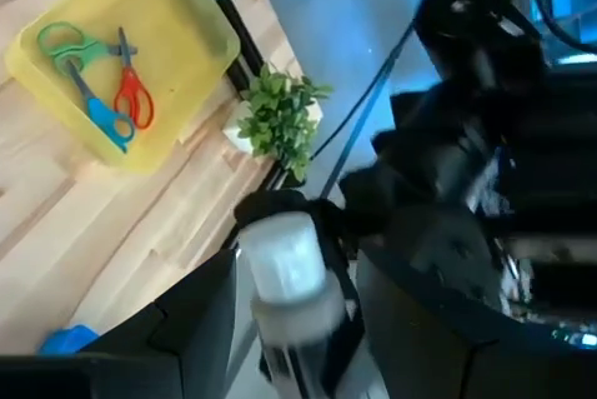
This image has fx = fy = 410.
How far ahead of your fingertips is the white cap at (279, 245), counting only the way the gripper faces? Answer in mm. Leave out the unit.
28

